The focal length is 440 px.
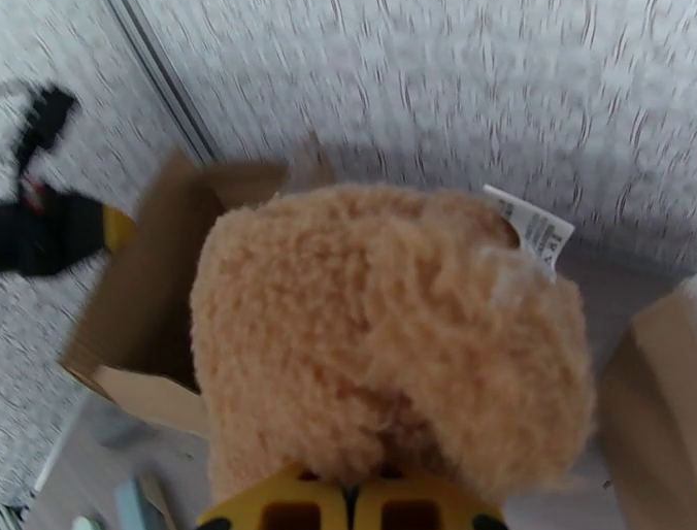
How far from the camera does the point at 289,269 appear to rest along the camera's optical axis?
85 millimetres

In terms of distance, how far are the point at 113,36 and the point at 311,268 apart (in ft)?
1.99

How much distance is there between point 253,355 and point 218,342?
1.1 cm

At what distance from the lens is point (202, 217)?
37.4 centimetres

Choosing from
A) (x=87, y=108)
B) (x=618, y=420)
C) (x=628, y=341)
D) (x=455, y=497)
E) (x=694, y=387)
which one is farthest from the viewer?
(x=87, y=108)

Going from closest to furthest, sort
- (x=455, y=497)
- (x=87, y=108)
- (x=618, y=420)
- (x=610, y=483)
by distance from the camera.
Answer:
(x=455, y=497) → (x=618, y=420) → (x=610, y=483) → (x=87, y=108)

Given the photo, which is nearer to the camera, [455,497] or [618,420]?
[455,497]

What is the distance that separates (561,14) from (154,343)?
0.44 meters

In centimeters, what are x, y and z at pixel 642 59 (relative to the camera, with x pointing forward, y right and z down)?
(26.0, 24.6, -16.9)

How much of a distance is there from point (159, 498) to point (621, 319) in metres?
0.53

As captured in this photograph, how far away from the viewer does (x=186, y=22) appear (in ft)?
1.54

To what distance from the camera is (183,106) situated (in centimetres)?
60.4

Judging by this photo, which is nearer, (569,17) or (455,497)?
(455,497)

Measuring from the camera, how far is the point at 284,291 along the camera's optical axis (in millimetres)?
84

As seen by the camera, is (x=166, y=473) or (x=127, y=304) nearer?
(x=127, y=304)

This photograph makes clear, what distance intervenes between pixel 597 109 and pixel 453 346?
363 mm

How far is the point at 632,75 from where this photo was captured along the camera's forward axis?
10.96 inches

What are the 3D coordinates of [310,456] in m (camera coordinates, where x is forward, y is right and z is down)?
(0.076, -0.007, 0.036)

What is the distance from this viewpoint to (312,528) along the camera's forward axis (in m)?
0.07

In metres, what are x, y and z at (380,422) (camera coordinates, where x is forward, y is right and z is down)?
(0.075, 0.006, 0.029)

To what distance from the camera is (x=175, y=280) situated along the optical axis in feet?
1.15

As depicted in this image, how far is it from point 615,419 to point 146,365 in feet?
1.25

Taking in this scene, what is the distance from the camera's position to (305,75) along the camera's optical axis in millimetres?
470
